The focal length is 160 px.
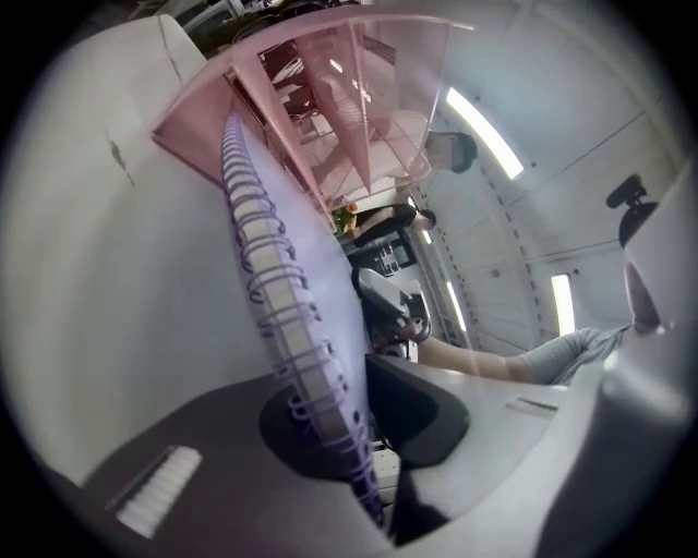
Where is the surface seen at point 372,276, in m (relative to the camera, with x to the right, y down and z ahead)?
(0.021, -0.002, 0.165)

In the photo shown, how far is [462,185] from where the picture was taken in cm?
219.5

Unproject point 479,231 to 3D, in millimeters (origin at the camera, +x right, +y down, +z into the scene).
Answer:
(2134, -778, 2300)

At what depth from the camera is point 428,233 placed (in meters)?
3.43

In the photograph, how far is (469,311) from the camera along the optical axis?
3.49 m

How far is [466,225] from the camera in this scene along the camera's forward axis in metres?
2.56

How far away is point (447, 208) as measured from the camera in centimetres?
290.8

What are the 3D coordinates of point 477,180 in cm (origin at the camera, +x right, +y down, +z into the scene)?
(167.0, -130.5, 168.7)

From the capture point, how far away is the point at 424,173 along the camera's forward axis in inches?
9.70

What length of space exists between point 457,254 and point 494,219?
1.66 m

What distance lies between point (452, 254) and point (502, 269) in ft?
4.84

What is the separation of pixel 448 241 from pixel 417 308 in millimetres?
3890

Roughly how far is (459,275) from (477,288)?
24.08 inches

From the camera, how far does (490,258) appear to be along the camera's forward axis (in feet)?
7.42

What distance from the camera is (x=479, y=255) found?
99.05 inches

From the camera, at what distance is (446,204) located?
287.9 cm
